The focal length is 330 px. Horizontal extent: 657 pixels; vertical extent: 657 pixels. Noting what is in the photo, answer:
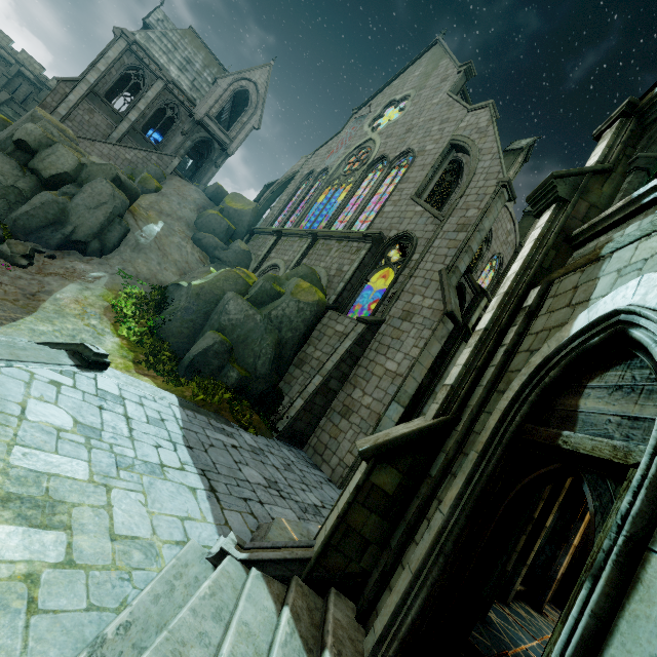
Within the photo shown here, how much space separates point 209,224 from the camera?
25.9m

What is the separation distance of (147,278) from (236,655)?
58.0ft

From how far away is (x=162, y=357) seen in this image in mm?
13328

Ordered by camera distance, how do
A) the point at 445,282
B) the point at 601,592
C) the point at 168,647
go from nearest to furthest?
the point at 601,592, the point at 168,647, the point at 445,282

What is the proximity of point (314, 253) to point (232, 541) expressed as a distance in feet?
59.2

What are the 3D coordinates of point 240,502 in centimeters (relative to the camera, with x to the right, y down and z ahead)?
(-170, 336, 635)

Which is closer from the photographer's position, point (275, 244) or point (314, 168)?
point (275, 244)

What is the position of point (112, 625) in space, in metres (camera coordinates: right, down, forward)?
(-1.87, 2.57, 2.84)

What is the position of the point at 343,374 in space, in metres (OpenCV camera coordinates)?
(0.62, 1.90, 13.70)

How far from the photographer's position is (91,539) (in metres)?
3.60

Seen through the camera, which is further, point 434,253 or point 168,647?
point 434,253

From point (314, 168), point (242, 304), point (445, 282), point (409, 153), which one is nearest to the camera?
point (445, 282)

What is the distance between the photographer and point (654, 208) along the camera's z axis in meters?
3.71

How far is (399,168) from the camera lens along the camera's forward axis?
20.6 m

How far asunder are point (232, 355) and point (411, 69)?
28.8 meters

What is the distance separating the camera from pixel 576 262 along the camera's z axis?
13.7ft

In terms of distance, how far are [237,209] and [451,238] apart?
66.6ft

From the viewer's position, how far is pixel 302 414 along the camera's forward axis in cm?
1294

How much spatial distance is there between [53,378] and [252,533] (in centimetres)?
484

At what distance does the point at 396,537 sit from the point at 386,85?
34.2 metres

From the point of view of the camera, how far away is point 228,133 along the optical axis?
3203 centimetres

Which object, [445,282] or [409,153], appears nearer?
[445,282]

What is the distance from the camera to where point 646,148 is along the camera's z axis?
5.10 metres
